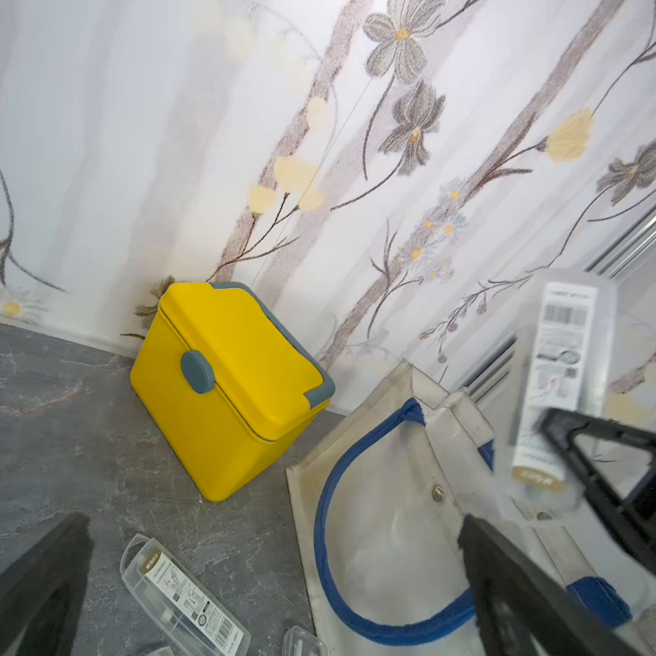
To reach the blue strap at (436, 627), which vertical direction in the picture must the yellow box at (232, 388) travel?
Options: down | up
down
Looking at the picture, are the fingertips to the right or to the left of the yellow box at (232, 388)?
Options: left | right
right
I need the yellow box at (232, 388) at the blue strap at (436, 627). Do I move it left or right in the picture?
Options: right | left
right
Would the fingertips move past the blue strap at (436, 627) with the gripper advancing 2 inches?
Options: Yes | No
No
